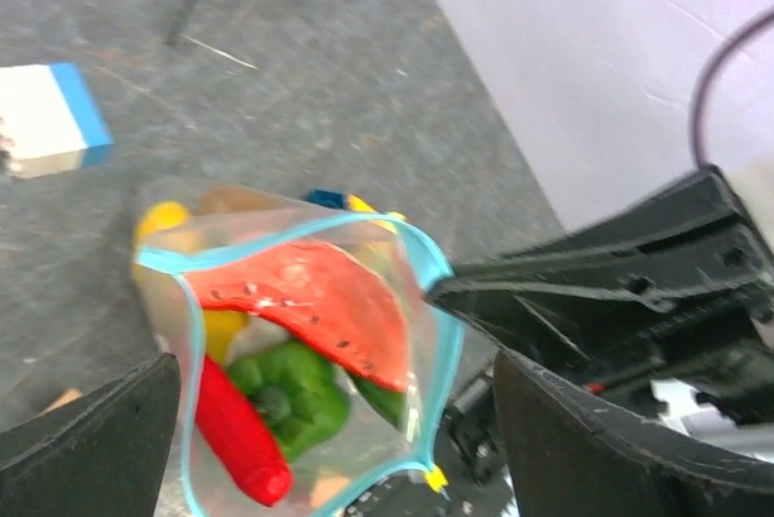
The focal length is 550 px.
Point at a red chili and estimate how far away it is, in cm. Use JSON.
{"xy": [241, 441], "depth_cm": 28.1}
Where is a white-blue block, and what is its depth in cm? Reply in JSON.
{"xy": [33, 99], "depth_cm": 35.8}
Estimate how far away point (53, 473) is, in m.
0.084
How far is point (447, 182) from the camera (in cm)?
62.8
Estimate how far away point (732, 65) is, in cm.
57.5
